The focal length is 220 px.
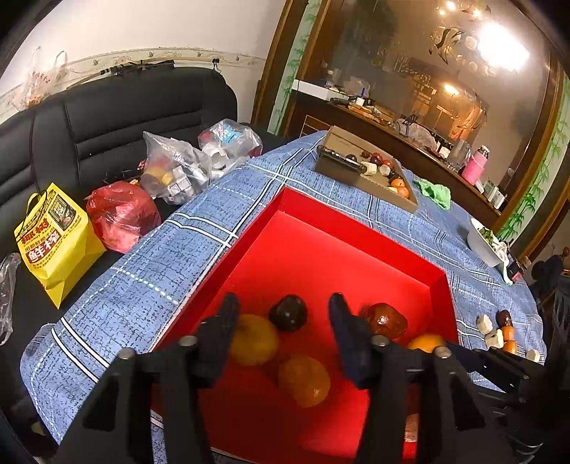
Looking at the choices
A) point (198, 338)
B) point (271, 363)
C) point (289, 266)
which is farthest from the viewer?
point (289, 266)

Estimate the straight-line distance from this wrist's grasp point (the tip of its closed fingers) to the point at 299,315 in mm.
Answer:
27

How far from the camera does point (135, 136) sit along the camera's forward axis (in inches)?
25.98

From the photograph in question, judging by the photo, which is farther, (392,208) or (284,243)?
(392,208)

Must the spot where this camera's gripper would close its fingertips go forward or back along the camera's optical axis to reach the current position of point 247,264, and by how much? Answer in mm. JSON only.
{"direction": "forward", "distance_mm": 57}

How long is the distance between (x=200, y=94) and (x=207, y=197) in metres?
0.943

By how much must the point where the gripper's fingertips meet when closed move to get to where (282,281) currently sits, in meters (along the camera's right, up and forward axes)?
(-0.001, 0.000, 0.057)

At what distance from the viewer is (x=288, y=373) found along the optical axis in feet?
0.356

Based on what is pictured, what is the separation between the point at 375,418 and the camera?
0.041m

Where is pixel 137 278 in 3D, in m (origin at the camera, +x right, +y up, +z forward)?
(-0.113, -0.029, 0.139)

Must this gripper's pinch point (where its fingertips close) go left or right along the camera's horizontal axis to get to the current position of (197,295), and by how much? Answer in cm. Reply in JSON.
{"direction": "left", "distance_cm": 5.3}

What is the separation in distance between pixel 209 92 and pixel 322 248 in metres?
1.053

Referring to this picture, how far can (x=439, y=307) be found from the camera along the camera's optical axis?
204mm

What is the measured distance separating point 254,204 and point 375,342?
0.208 meters

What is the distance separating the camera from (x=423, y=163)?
2.430 ft

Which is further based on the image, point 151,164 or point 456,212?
point 151,164

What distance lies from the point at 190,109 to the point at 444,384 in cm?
114.2

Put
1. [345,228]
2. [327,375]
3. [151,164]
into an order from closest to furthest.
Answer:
[327,375] → [345,228] → [151,164]

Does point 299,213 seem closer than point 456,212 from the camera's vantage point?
Yes

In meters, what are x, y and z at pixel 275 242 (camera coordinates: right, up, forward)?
(-0.009, -0.002, 0.218)

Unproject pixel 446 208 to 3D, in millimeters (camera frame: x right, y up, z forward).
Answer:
(474, 92, 507)

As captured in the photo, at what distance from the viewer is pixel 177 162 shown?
62.8 centimetres

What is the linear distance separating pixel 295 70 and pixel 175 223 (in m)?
1.331

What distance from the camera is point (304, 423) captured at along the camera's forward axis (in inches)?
4.18

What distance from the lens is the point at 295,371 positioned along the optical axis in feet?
0.355

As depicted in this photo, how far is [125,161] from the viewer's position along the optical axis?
0.634 metres

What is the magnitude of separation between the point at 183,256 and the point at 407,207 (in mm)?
356
